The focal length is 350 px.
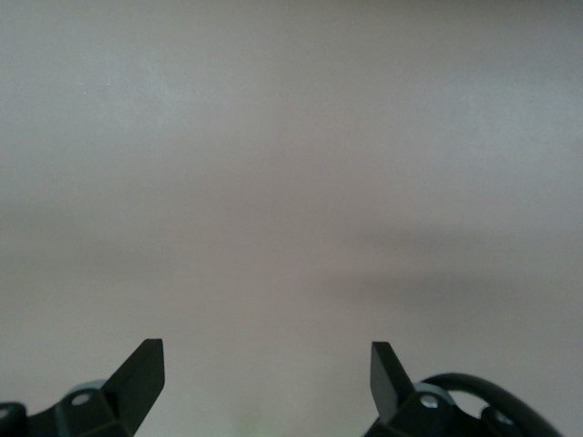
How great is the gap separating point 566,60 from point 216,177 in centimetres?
54.4

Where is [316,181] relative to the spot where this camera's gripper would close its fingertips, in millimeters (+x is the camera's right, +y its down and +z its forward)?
(46, -119, 387)

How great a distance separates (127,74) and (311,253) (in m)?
0.392

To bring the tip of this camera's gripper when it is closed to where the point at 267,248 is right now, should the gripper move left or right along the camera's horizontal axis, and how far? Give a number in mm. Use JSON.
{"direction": "left", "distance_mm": 32}

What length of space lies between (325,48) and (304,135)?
127mm

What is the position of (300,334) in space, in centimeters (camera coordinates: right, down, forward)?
(1.1, 19.7, 60.5)

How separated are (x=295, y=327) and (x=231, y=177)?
0.273 metres

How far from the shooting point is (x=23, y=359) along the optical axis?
624 mm

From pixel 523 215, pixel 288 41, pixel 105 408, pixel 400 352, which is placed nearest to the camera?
pixel 105 408

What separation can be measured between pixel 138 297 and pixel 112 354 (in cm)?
12.5

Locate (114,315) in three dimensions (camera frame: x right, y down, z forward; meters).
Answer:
(-0.309, 0.165, 0.603)

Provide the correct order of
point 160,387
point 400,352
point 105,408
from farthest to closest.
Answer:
point 400,352
point 160,387
point 105,408

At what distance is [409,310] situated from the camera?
592 millimetres

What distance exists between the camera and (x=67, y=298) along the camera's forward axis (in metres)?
0.597

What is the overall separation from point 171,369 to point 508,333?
1.930 feet

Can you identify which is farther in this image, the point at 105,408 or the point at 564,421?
the point at 564,421

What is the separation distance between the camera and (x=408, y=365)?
61.2 centimetres

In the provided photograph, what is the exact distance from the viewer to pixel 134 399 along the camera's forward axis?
0.402 feet

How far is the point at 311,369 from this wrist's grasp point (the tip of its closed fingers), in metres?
0.500

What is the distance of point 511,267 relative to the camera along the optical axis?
0.571 meters

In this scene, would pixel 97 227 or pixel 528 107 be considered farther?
pixel 97 227

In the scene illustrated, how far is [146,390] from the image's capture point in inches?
5.24

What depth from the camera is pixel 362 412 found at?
0.635m

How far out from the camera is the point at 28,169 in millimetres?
552

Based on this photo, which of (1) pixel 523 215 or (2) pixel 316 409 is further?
(2) pixel 316 409

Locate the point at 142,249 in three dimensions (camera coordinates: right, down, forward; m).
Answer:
(-0.249, 0.049, 0.578)

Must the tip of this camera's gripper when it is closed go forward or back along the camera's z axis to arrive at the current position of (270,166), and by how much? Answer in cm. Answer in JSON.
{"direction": "forward", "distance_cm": 38.3}
